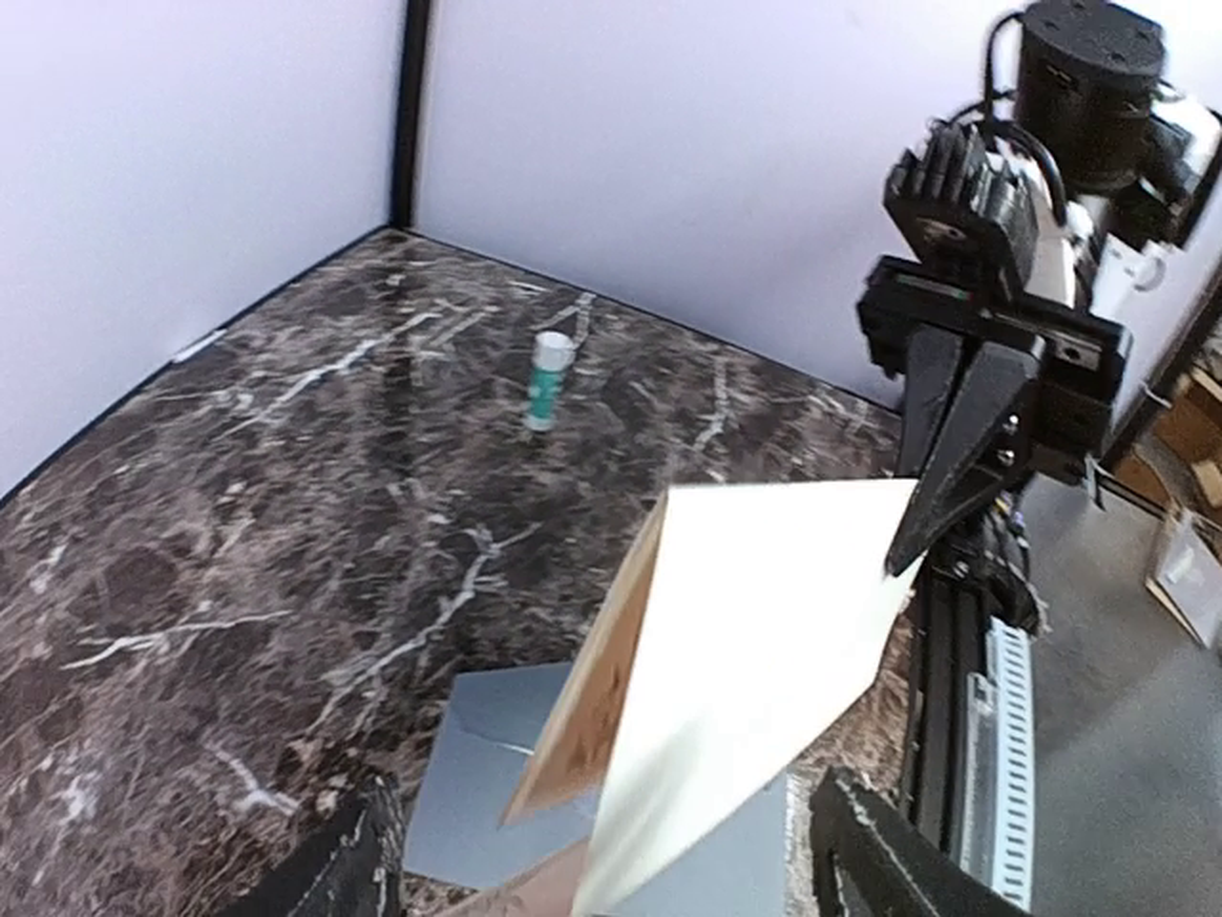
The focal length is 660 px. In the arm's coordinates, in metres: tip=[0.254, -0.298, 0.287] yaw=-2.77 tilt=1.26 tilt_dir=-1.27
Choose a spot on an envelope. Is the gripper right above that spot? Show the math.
Envelope: at (732, 877)
Where the gripper would land: (588, 841)
Error right in the picture ≈ 0.128 m
Error up in the picture ≈ 0.045 m, ignoring height (the point only appears below the landing spot because of the viewpoint)
Picture right, in the arm's axes = (cos(yaw), sin(yaw)) = (cos(-2.77), sin(-2.77)) = (-0.932, -0.363)
Picture up, in the arm's axes = (-sin(yaw), cos(yaw)) = (0.363, -0.932)
Move = error right × picture right + error up × picture up = 0.128 × (-0.932, -0.363) + 0.045 × (0.363, -0.932) = (-0.103, -0.088) m
New position = tip + move = (0.254, -0.298) + (-0.103, -0.088) = (0.151, -0.386) m
Distance to move = √((-0.103)² + (-0.088)²) = 0.135 m
Lined up (within 0.02 m)? 0.135 ≥ 0.02, so no
